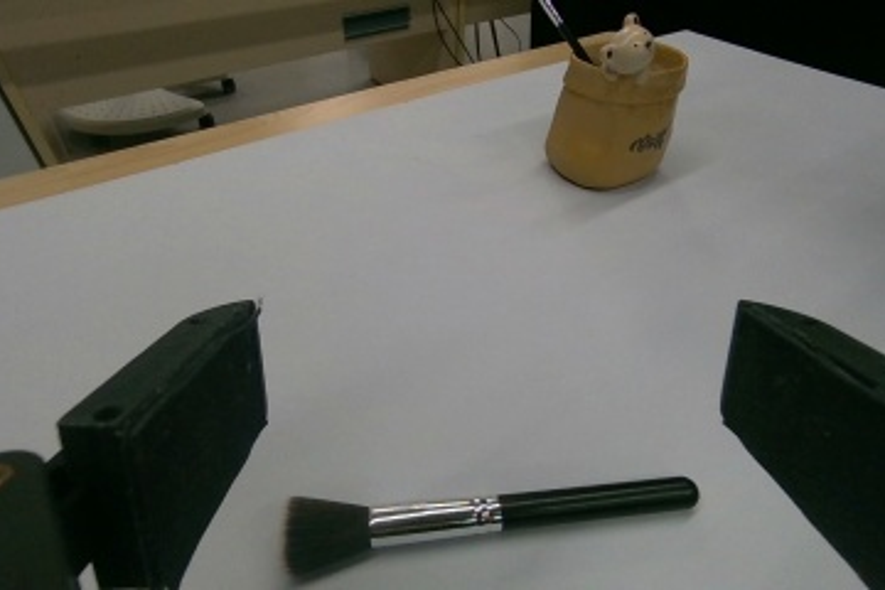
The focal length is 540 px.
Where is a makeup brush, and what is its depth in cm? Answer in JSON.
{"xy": [335, 529], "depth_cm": 18.0}
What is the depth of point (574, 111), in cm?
34.7
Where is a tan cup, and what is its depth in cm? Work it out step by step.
Pixel: (608, 133)
Edge pixels: (562, 98), (669, 127)
Apparent span = sqrt((669 - 562)^2 + (127 - 98)^2) = 111 px
Actual span ≈ 7.2 cm
Distance = focal length * actual span / apparent span = 540 * 7.2 / 111 = 35.0 cm
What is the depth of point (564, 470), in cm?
20.8
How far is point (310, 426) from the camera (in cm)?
22.4
